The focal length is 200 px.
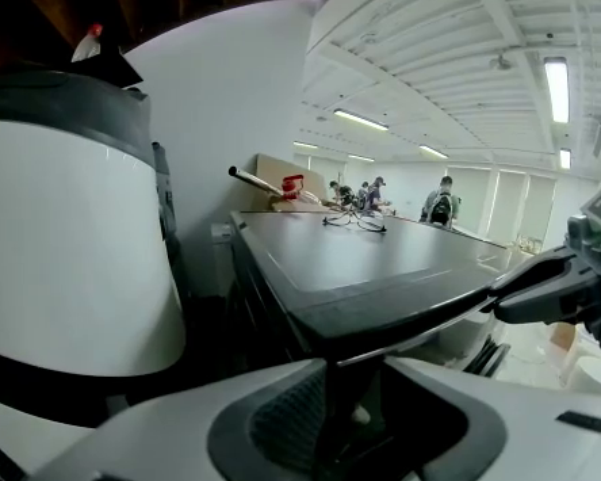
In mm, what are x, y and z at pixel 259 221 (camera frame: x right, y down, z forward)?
(-82, -38, 416)

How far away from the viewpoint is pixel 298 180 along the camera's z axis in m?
1.020

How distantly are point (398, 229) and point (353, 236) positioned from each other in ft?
0.570

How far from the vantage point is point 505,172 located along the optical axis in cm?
371.7

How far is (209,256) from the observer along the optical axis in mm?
1461

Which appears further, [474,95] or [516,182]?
[516,182]

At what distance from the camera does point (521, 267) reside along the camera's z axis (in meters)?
0.144

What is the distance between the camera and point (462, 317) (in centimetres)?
12.8

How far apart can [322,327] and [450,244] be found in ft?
1.156

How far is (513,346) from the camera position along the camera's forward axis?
3.747 ft

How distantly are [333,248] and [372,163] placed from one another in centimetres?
622.0

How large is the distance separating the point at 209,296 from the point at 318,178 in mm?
1244

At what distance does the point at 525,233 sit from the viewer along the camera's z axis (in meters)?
3.288

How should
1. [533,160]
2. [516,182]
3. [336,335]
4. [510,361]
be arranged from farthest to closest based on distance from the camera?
[516,182] > [533,160] > [510,361] > [336,335]

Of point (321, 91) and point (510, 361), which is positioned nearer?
point (510, 361)

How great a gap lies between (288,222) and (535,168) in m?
6.686

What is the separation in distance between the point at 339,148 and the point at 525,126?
438.6 centimetres

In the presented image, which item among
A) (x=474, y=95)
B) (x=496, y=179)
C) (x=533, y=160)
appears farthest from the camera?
(x=496, y=179)

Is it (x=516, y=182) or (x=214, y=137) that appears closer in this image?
(x=214, y=137)

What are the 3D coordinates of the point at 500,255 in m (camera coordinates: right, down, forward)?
(0.381, 0.020, 0.274)

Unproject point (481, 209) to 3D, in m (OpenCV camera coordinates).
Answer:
(4.976, -1.041, 4.293)

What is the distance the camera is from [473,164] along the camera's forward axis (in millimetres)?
4328

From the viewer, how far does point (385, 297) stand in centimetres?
13.6
